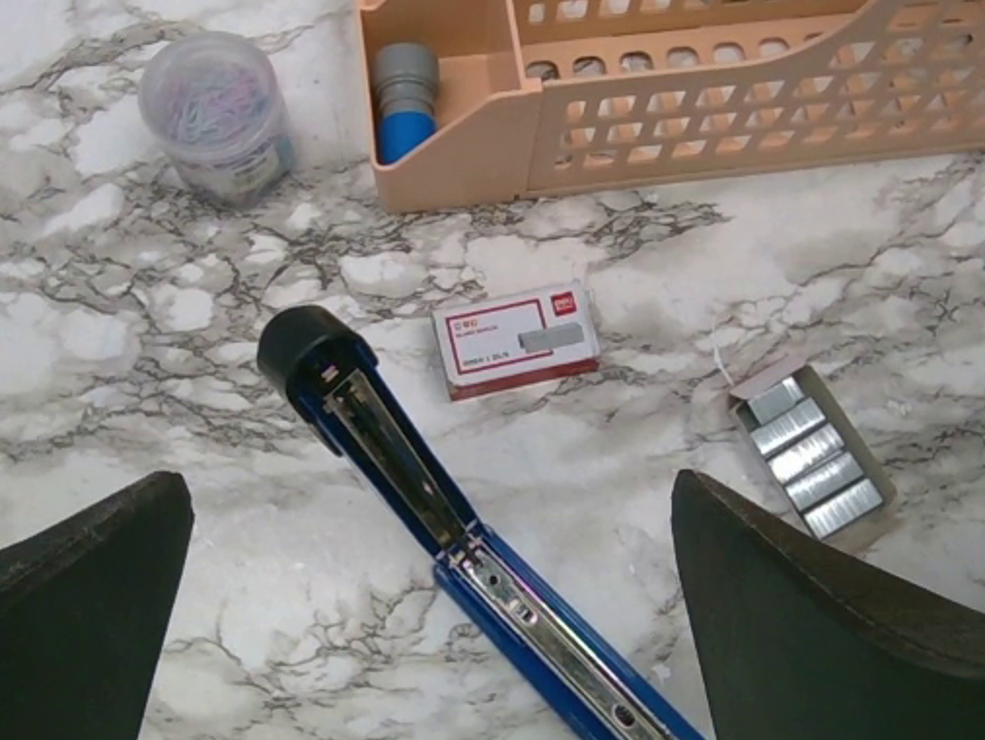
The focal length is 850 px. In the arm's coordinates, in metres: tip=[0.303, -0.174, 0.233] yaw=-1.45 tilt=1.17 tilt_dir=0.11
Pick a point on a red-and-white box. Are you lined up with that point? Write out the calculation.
Red-and-white box: pixel (514, 339)
Where the gripper would land if it went straight down: (437, 577)
Offset right in the image ~ 0.033 m
Offset up in the image ~ 0.102 m
Image right, in the arm's axes = (cos(yaw), sin(yaw)) = (cos(-1.45), sin(-1.45)) = (0.121, -0.993)
Image up, in the arm's axes = (-sin(yaw), cos(yaw)) = (0.993, 0.121)
Move = offset right * image right + offset up * image up = 0.033 * (0.121, -0.993) + 0.102 * (0.993, 0.121) = (0.105, -0.020) m
Target = tip + move = (0.303, -0.174) + (0.105, -0.020) = (0.408, -0.194) m
Distance to move = sqrt(0.105**2 + (-0.020)**2) = 0.107 m
Lined up (within 0.02 m)? 0.107 >= 0.02, so no
